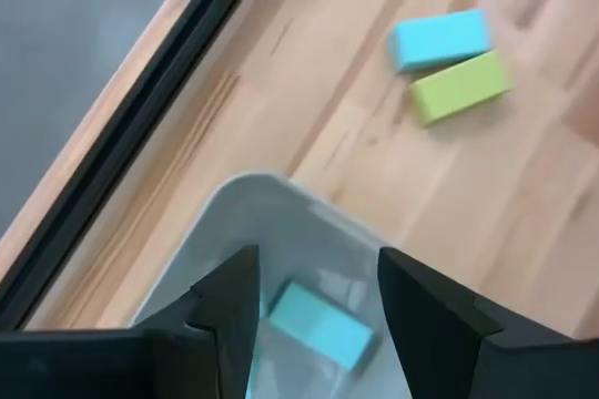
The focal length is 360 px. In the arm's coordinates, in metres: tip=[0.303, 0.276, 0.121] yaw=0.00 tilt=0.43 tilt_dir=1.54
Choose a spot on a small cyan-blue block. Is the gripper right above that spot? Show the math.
Small cyan-blue block: pixel (436, 40)
Going straight down, the gripper lands at: (311, 247)
Offset right in the picture ≈ 0.084 m
Offset up in the picture ≈ 0.138 m
Picture right, in the arm's axes = (cos(yaw), sin(yaw)) = (cos(0.00), sin(0.00)) = (1.000, 0.000)
Picture up, in the arm's axes = (-sin(yaw), cos(yaw)) = (0.000, 1.000)
Move = offset right · picture right + offset up · picture up = 0.084 · (1.000, 0.000) + 0.138 · (0.000, 1.000) = (0.084, 0.138) m
New position = tip + move = (0.303, 0.276) + (0.084, 0.138) = (0.387, 0.414) m
Distance to move = √(0.084² + 0.138²) = 0.162 m
Lined up (within 0.02 m)? 0.162 ≥ 0.02, so no
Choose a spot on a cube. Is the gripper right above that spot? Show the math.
Cube: pixel (306, 317)
Going straight down, the gripper lands at: (311, 247)
Offset right in the picture ≈ -0.004 m
Offset up in the picture ≈ -0.043 m
Picture right, in the arm's axes = (cos(yaw), sin(yaw)) = (cos(0.00), sin(0.00)) = (1.000, 0.000)
Picture up, in the arm's axes = (-sin(yaw), cos(yaw)) = (0.000, 1.000)
Move = offset right · picture right + offset up · picture up = -0.004 · (1.000, 0.000) + (-0.043) · (0.000, 1.000) = (-0.004, -0.043) m
New position = tip + move = (0.303, 0.276) + (-0.004, -0.043) = (0.299, 0.233) m
Distance to move = √((-0.004)² + (-0.043)²) = 0.043 m
Lined up (within 0.02 m)? 0.043 ≥ 0.02, so no
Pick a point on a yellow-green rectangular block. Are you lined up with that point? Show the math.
Yellow-green rectangular block: pixel (474, 81)
Going straight down, the gripper lands at: (311, 247)
Offset right in the picture ≈ 0.109 m
Offset up in the picture ≈ 0.110 m
Picture right, in the arm's axes = (cos(yaw), sin(yaw)) = (cos(0.00), sin(0.00)) = (1.000, 0.000)
Picture up, in the arm's axes = (-sin(yaw), cos(yaw)) = (0.000, 1.000)
Move = offset right · picture right + offset up · picture up = 0.109 · (1.000, 0.000) + 0.110 · (0.000, 1.000) = (0.109, 0.110) m
New position = tip + move = (0.303, 0.276) + (0.109, 0.110) = (0.412, 0.386) m
Distance to move = √(0.109² + 0.110²) = 0.155 m
Lined up (within 0.02 m)? 0.155 ≥ 0.02, so no
